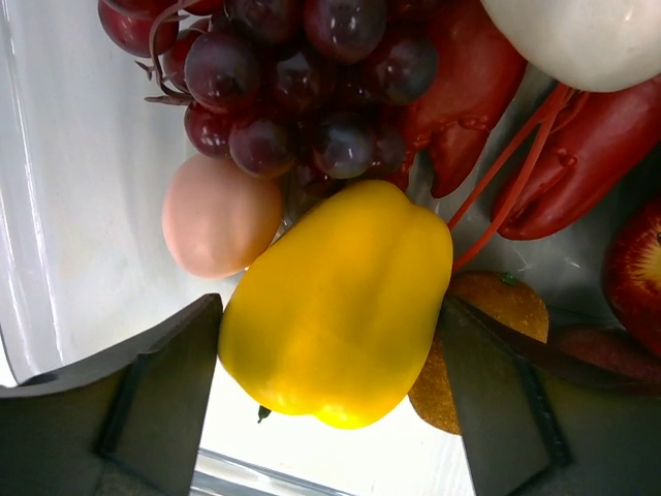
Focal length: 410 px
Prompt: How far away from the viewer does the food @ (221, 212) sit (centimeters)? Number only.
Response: 14.9

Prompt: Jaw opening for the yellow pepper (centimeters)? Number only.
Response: 6.2

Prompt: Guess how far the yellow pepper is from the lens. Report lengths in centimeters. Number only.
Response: 11.6

